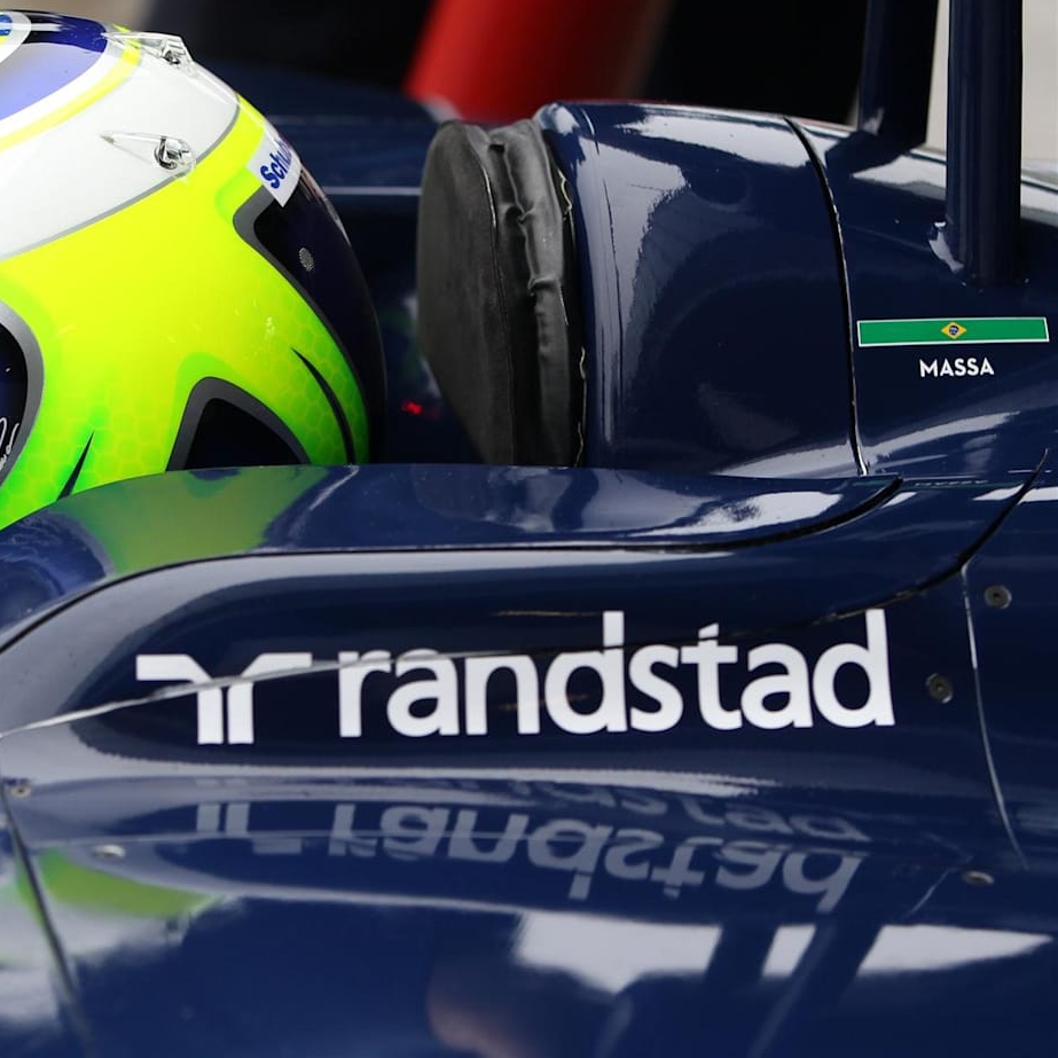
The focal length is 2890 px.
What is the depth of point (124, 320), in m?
1.105
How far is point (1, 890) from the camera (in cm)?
94.7
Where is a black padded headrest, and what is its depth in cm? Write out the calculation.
Position in the image: (502, 292)
Opposite edges: (476, 127), (529, 464)
Span in the image = √((529 − 476)² + (464 − 127)²) = 341 px
True span ≈ 13.4 cm
Distance = focal length × true span ÷ span in the image = 2890 × 13.4 ÷ 341 = 113.6 cm
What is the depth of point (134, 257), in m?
1.112
